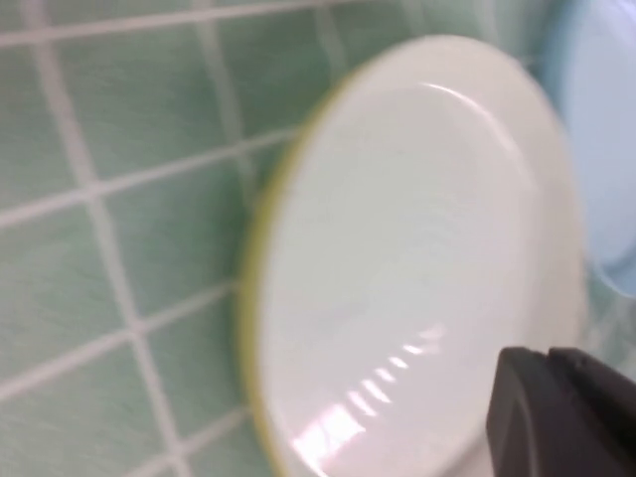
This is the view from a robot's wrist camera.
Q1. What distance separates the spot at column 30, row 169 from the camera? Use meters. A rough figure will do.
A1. 0.16

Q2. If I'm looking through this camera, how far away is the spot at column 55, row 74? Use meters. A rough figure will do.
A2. 0.16

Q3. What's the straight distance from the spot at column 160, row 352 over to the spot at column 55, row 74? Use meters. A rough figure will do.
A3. 0.09

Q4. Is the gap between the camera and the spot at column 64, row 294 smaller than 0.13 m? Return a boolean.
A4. false

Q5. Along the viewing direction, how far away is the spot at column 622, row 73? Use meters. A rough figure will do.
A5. 0.34

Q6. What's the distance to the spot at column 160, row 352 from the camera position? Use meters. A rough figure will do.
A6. 0.19

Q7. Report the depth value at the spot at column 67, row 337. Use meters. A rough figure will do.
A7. 0.17

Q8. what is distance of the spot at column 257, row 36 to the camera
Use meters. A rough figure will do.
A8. 0.20

